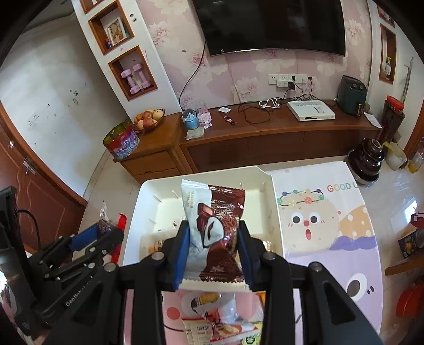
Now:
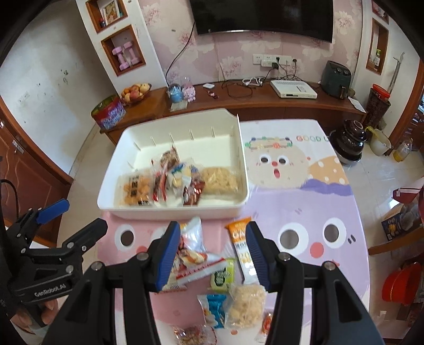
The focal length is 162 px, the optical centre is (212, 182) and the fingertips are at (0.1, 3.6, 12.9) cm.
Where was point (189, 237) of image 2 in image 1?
[224, 311]
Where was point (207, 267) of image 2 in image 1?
[241, 334]
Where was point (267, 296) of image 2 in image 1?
out of view
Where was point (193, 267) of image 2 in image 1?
[227, 335]
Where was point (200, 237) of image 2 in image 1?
[234, 309]
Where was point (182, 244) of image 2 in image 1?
[218, 319]
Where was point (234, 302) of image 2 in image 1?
out of view
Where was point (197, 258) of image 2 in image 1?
[232, 331]
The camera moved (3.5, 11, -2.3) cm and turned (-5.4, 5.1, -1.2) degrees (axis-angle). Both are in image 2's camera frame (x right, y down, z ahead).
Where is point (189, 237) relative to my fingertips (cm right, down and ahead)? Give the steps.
In image 1: (224, 311)
Lens distortion: too large to triangulate
Depth ~ 25.7 cm
Right of the camera ~ -3.8 cm
Down from the camera ~ 9.1 cm
Offset = (right, down, depth) - fingertips = (-3.8, 9.1, 25.7) - (0.1, 3.6, 12.9) = (-3.9, 5.5, 12.8) cm
Would the fingertips close on that exact spot? no
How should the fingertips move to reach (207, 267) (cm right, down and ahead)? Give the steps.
In image 1: (241, 334)
Lens distortion: too large to triangulate
Depth ~ 23.7 cm
Right of the camera ~ -0.8 cm
Down from the camera ~ 13.6 cm
Offset = (right, down, depth) - fingertips = (-0.8, 13.6, 23.7) - (0.1, 3.6, 12.9) = (-0.9, 10.0, 10.8) cm
Would the fingertips close on that exact spot? no
